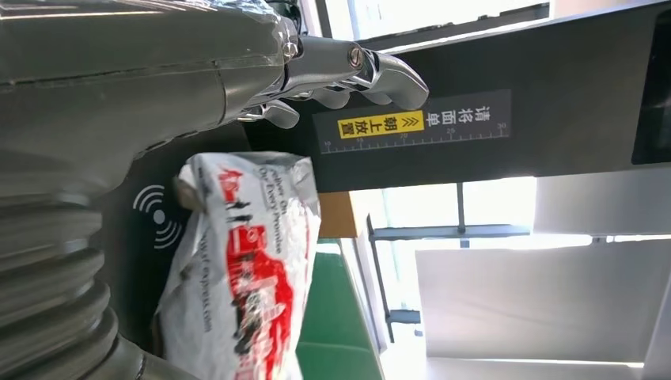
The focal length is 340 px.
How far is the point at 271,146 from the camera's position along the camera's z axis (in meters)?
0.426
